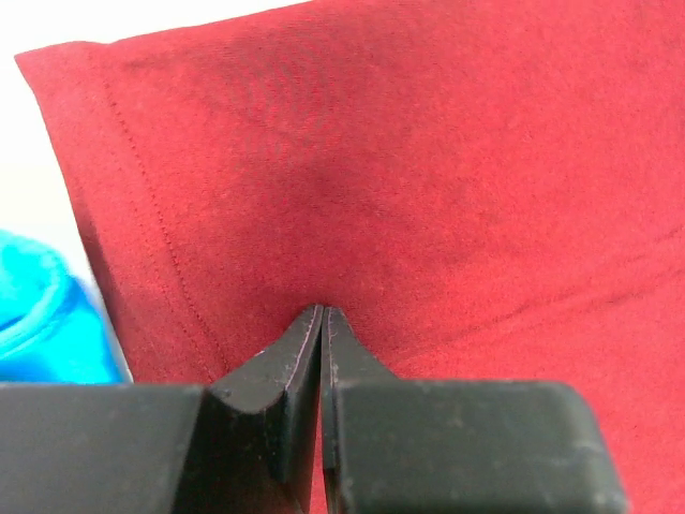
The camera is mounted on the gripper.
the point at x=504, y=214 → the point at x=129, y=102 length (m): 0.151
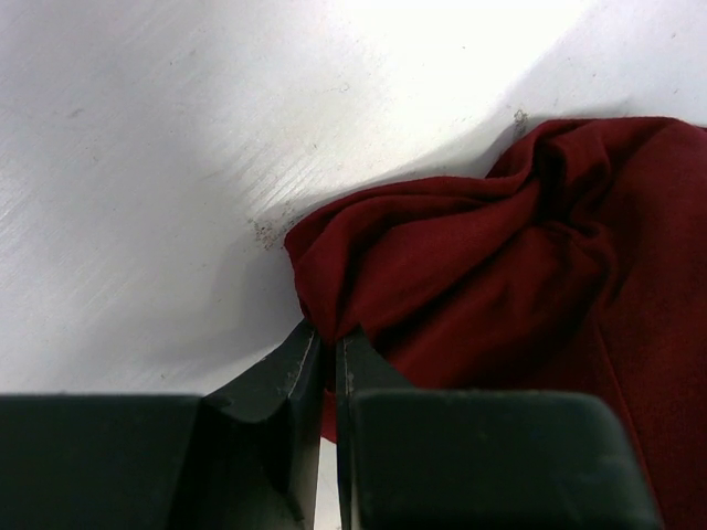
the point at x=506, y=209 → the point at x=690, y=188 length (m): 0.052
